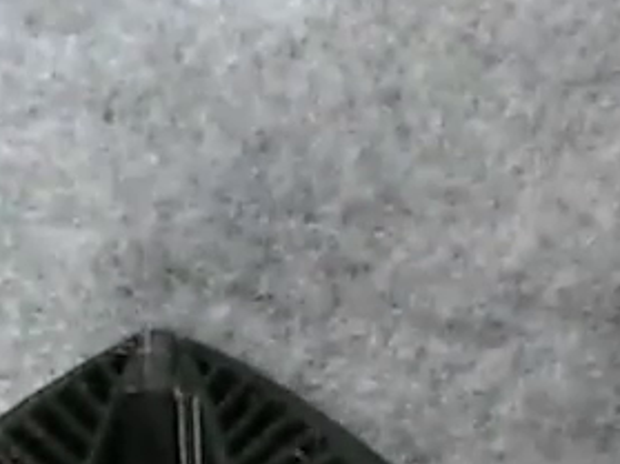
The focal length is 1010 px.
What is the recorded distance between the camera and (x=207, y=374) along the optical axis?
113mm

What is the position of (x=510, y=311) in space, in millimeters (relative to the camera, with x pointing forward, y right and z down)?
(125, 24, 9)

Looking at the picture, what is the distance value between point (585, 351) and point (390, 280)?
2.6cm

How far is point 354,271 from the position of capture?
4.78 inches

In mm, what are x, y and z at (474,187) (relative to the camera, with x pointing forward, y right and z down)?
(121, 19, -5)

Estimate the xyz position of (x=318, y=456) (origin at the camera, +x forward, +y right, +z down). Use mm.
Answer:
(103, 1, 22)

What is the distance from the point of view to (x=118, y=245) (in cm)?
11.7

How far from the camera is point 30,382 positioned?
11.9 cm

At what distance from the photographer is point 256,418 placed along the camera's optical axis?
0.108 m

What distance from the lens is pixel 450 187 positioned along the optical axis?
12.1 cm

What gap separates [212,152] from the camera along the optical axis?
0.116 meters

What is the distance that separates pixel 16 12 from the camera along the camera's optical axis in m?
0.110

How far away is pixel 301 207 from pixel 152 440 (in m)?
0.032

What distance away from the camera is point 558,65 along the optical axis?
0.391ft

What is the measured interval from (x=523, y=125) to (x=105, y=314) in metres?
0.054

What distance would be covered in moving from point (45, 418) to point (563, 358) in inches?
2.45

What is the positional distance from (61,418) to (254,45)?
46mm
